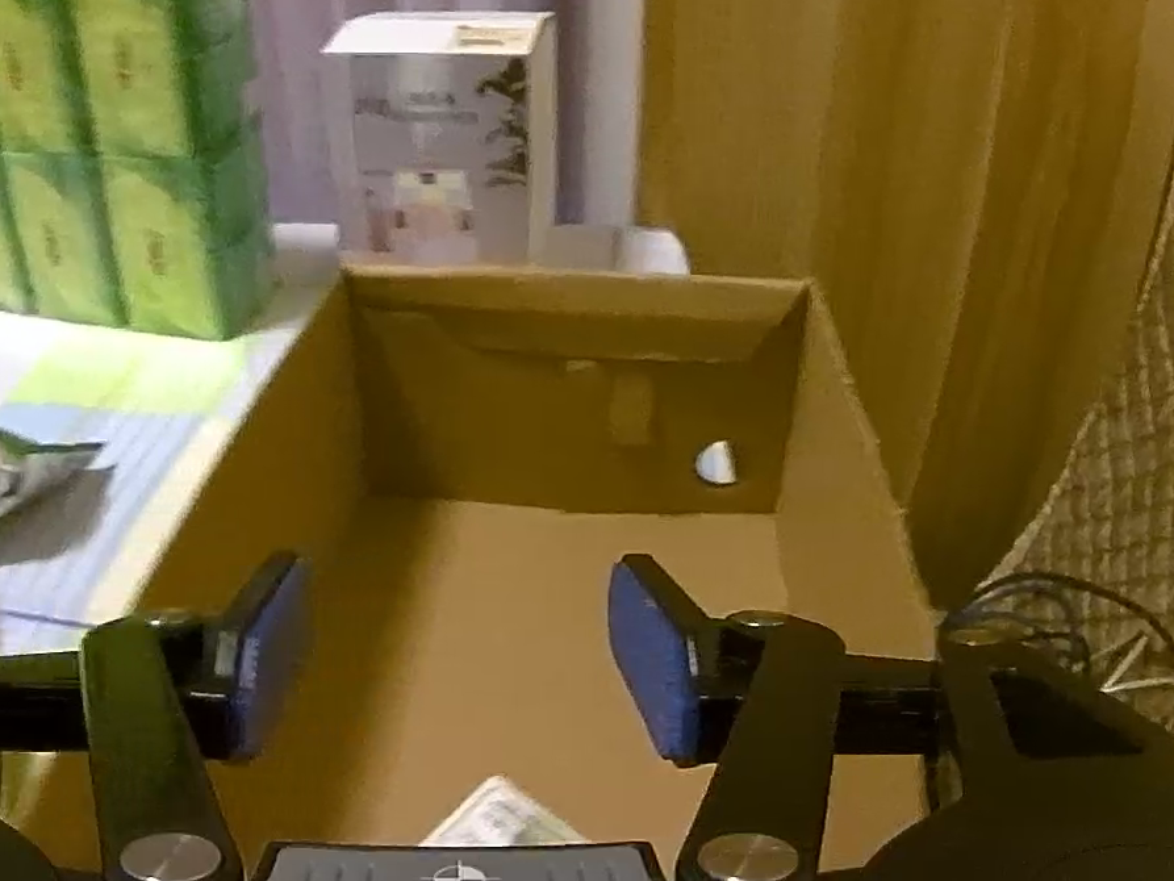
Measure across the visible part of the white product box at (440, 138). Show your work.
Physical span ≈ 14.6 cm
Endpoints: (328, 138), (555, 138)
Span in pixels = 555 − 328 = 227 px
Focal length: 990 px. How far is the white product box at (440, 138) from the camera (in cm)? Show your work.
Depth = focal length × physical span / span in pixels = 990 × 14.6 / 227 = 63.7 cm
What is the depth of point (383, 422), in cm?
47.0
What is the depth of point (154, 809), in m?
0.062
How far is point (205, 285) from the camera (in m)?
0.621
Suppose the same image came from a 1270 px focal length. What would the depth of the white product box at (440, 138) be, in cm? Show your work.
Depth = focal length × physical span / span in pixels = 1270 × 14.6 / 227 = 81.7 cm
